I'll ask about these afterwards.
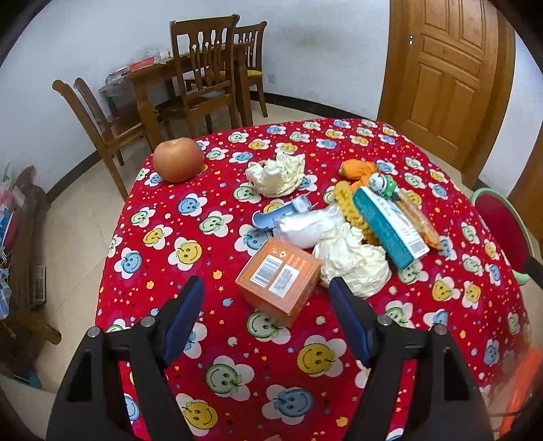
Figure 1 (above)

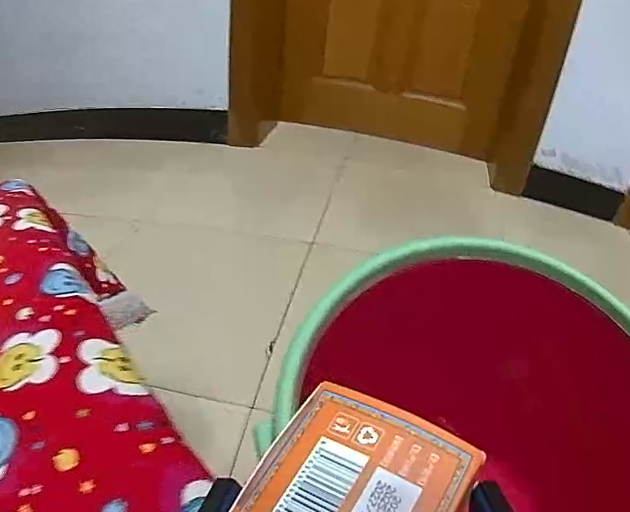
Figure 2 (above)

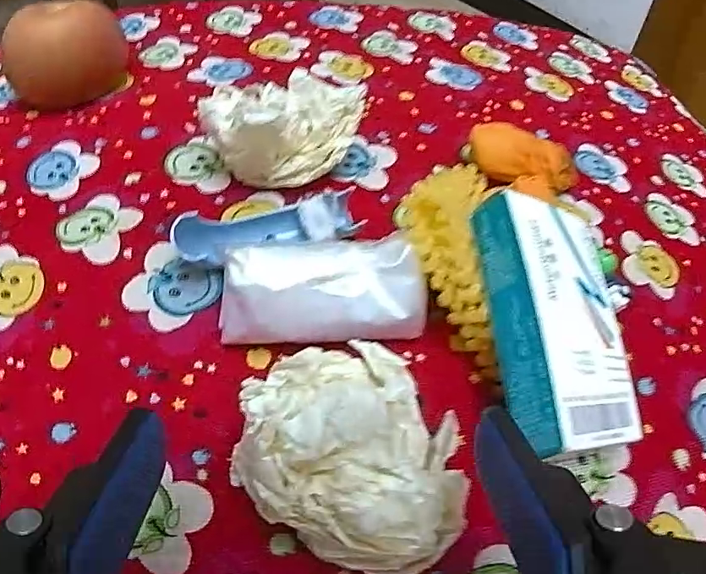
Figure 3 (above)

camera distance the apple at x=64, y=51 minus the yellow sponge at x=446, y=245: 5.7 centimeters
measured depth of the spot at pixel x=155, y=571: 12.9 centimeters
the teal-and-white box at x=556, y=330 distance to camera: 15.1 centimeters
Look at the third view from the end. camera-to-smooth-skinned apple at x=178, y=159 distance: 26.0 centimeters
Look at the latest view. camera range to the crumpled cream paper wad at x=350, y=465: 12.2 centimeters
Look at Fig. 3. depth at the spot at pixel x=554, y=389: 14.0 centimeters
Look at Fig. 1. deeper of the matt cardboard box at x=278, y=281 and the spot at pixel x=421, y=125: The spot at pixel x=421, y=125
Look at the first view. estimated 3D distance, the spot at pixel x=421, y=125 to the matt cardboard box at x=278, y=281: 195.0 centimeters
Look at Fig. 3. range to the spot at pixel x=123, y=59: 26.4 centimeters
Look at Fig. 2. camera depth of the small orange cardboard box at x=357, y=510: 8.7 centimeters
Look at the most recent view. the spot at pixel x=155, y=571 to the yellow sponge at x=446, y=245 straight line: 13.8 centimeters
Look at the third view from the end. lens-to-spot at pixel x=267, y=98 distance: 197.5 centimeters
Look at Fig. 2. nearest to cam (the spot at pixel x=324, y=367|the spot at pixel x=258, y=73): The spot at pixel x=324, y=367
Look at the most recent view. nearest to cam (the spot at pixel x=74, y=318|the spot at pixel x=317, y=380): The spot at pixel x=317, y=380
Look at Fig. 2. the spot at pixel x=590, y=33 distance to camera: 113.0 centimeters
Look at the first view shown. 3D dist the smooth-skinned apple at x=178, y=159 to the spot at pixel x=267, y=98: 213.8 centimeters
